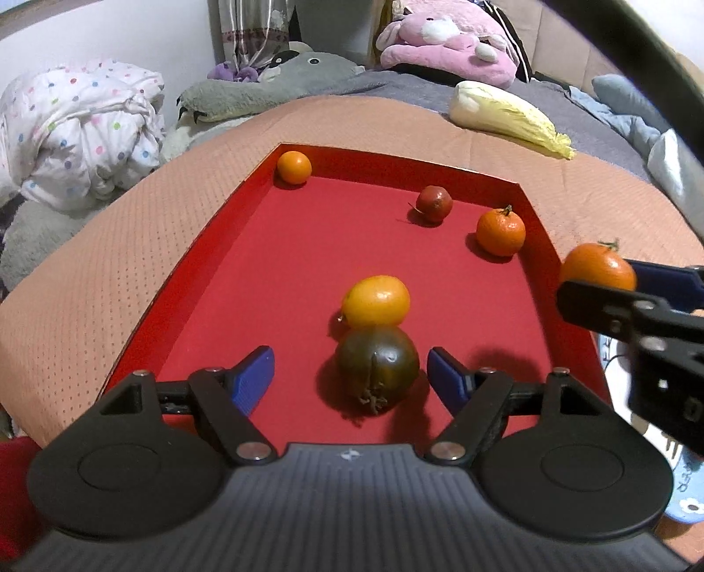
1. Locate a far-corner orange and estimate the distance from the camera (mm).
x=294, y=167, 286 mm
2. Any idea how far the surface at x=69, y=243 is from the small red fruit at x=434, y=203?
Approximately 354 mm.
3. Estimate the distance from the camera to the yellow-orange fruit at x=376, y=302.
About 170 mm.
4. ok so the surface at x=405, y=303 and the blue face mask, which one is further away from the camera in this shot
I don't see any blue face mask in this image.
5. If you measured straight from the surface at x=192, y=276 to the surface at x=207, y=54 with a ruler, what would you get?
The distance is about 1504 mm.
